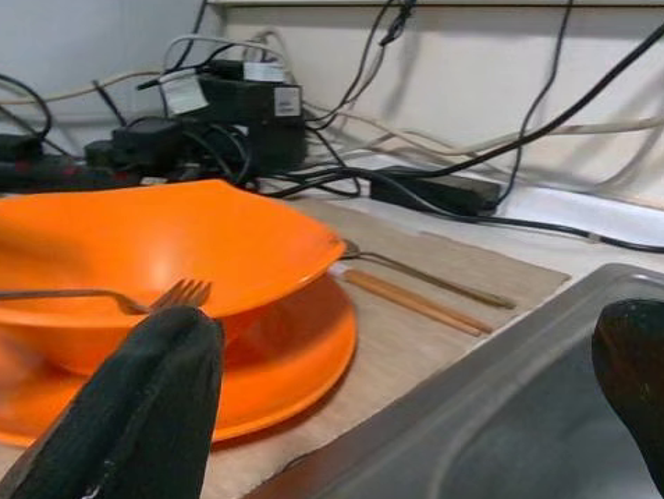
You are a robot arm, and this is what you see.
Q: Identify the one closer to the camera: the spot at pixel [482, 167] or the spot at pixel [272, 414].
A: the spot at pixel [272, 414]
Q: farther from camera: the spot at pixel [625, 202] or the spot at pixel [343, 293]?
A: the spot at pixel [625, 202]
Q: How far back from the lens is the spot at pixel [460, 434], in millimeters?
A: roughly 250 mm
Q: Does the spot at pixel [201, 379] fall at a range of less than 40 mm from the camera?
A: no
